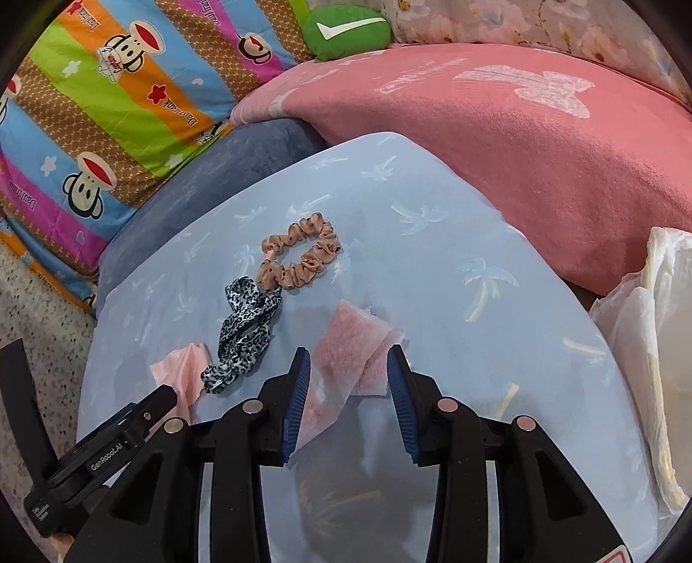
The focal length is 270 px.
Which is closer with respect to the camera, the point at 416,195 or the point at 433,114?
the point at 416,195

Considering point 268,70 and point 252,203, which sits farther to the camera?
point 268,70

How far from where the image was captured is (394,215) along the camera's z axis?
0.221 meters

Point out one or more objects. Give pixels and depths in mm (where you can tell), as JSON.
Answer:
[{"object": "leopard-print hair tie", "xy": [244, 333]}, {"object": "tan dotted scrunchie", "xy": [302, 256]}, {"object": "crumpled pink wrapper", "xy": [350, 338], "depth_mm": 143}, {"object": "pink blanket", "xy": [518, 147], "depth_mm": 233}, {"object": "striped cartoon quilt", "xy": [107, 108]}, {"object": "white plastic bag", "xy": [657, 345]}]

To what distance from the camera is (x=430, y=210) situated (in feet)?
0.695

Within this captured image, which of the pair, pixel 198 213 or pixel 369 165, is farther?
pixel 198 213

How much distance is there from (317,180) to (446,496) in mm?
315

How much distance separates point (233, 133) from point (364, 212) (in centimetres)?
76.1

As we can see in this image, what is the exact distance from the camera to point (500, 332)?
13.8 cm

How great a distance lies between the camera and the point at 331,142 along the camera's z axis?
1.815 ft

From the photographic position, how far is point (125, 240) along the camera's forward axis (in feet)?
1.744

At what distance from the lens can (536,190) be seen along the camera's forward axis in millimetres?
253

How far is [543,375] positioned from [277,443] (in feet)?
0.450

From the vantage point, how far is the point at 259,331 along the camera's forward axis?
0.180 meters

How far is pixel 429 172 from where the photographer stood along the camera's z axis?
9.58 inches

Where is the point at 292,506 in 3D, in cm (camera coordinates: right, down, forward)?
(-3.2, 12.4, 11.6)

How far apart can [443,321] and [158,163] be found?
94.7cm

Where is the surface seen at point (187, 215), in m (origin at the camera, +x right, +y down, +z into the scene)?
(-0.353, -0.167, 0.495)
